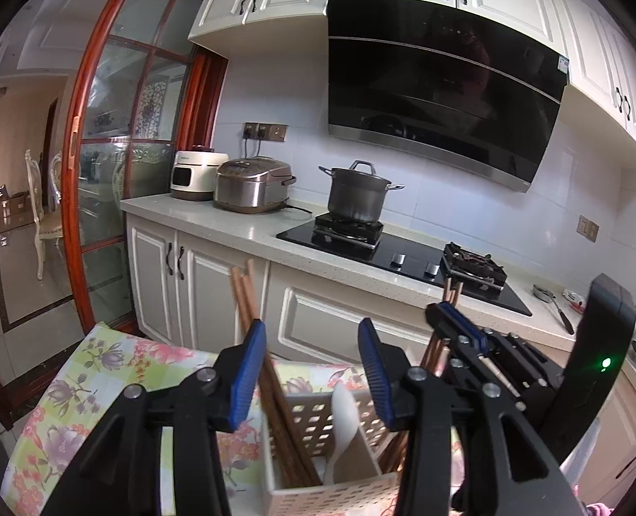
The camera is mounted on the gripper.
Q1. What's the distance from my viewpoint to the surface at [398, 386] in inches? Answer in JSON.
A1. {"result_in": 3.0}

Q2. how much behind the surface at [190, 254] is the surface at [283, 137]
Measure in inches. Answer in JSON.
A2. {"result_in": 14.7}

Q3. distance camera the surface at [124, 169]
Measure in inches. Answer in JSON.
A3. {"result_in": 38.1}

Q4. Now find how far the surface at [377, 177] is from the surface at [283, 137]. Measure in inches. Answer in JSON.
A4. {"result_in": 25.4}

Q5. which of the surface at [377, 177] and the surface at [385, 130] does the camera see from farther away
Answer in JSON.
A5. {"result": "surface at [385, 130]"}

